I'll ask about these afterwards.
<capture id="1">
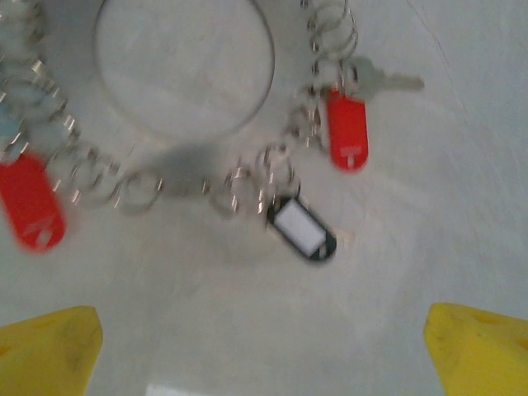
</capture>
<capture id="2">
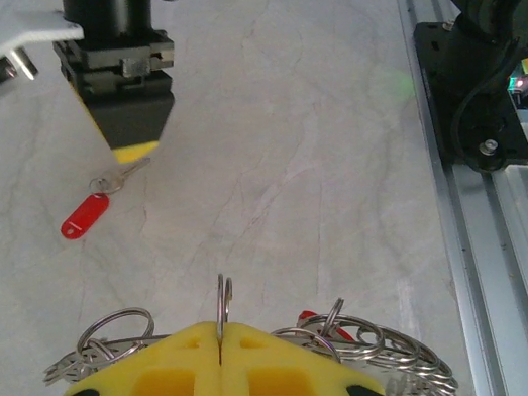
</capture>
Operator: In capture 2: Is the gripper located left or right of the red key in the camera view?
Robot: right
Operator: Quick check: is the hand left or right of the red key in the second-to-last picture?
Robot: right
